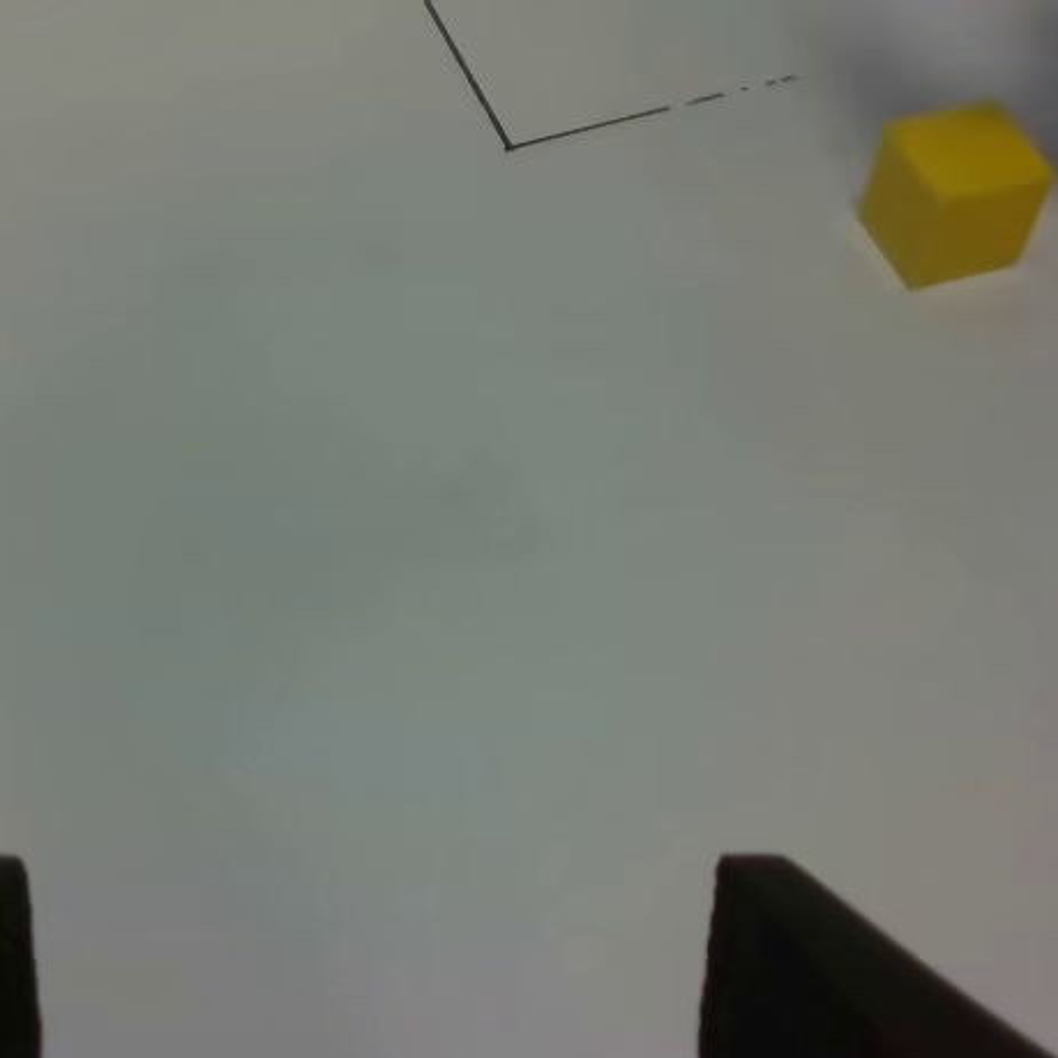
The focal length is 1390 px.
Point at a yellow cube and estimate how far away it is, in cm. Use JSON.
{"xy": [962, 183], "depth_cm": 45.8}
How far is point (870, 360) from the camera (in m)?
0.465
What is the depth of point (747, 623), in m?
0.409
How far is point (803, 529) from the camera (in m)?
0.427
